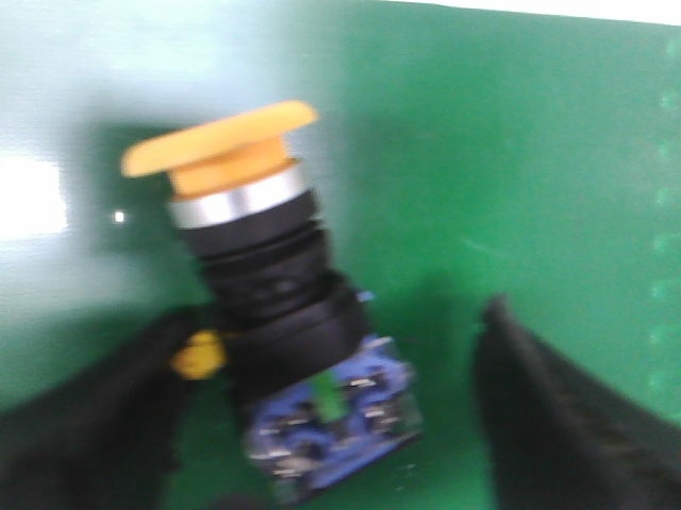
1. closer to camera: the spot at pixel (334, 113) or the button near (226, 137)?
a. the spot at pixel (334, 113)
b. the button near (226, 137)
b. the button near (226, 137)
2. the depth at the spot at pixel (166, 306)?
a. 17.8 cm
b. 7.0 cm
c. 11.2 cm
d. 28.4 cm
c. 11.2 cm
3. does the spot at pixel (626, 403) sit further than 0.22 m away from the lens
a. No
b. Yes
a. No
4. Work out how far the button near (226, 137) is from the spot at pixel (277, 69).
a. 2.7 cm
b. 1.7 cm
a. 2.7 cm
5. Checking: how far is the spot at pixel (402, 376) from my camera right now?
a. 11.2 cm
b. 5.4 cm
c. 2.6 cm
a. 11.2 cm
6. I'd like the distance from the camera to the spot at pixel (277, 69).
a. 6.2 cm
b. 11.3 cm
b. 11.3 cm
